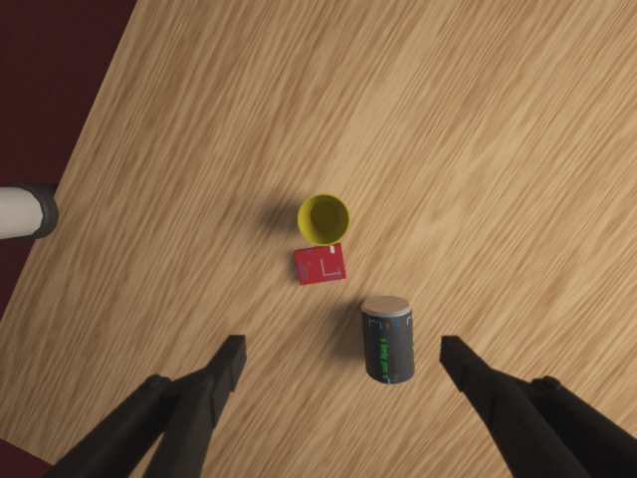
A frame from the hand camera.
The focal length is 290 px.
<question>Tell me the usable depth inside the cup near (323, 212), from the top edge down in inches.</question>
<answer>2 inches</answer>
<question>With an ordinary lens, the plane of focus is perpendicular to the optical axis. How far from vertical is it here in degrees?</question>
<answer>81 deg</answer>
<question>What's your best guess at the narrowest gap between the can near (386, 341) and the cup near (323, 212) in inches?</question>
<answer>4 inches</answer>
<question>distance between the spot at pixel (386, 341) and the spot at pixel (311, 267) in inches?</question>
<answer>6 inches</answer>
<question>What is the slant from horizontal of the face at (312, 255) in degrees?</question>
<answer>0 deg</answer>
